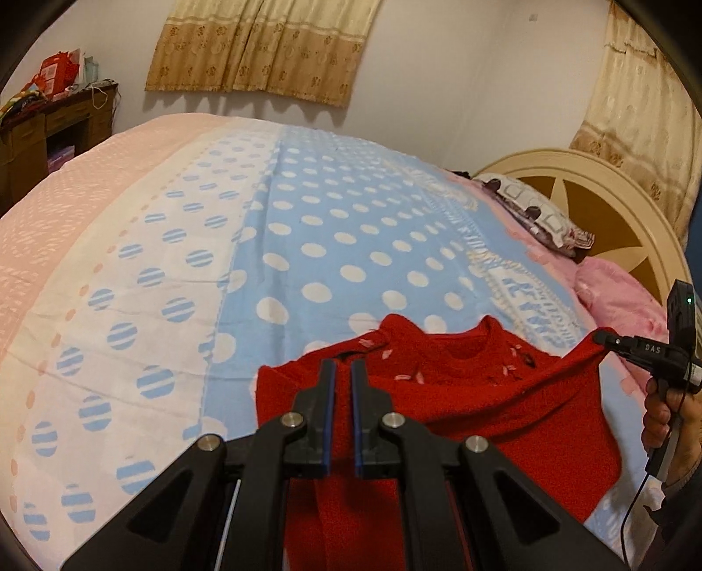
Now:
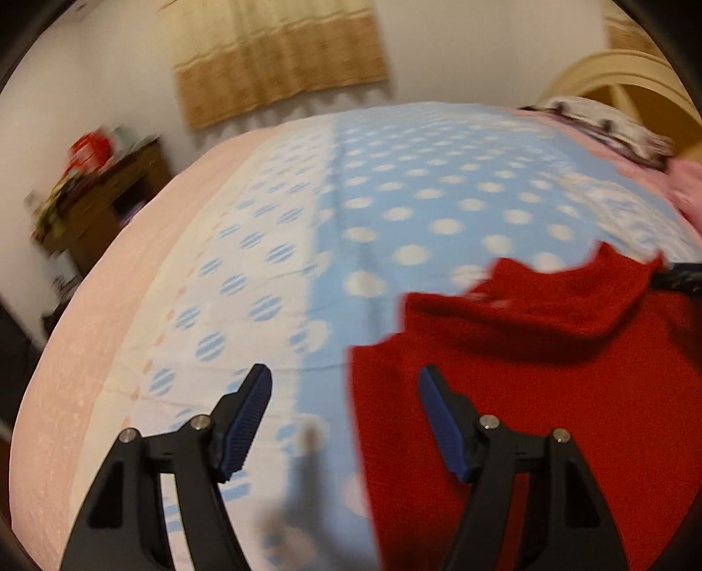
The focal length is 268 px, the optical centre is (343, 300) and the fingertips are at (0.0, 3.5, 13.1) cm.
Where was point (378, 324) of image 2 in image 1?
[280, 349]
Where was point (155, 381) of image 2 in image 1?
[63, 358]
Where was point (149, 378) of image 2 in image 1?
[57, 354]
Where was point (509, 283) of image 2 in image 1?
[396, 336]
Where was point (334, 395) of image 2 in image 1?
[236, 405]
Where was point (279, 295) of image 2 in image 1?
[193, 300]
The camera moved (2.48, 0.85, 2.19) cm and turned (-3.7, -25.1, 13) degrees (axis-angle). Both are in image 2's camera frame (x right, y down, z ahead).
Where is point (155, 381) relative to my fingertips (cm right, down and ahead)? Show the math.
Same point in image 1: (63, 358)
Lens distortion: too large to triangulate
Depth by eye: about 18.2 cm
Right of the camera: about -16.2 cm
Down from the camera: about 7.0 cm
Offset = (right, down, depth) - fingertips = (-16.2, 7.0, 18.2) - (0.0, 3.5, 13.1) = (-16.2, 3.5, 5.1) cm
Between the fingers? no
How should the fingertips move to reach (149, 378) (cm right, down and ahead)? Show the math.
Same point in image 1: (57, 354)
Lens distortion: too large to triangulate
Depth by eye: about 18.4 cm
Right of the camera: about -17.2 cm
Down from the camera: about 6.9 cm
Offset = (right, down, depth) - fingertips = (-17.2, 6.9, 18.4) - (0.0, 3.5, 13.1) = (-17.2, 3.4, 5.3) cm
Between the fingers? no
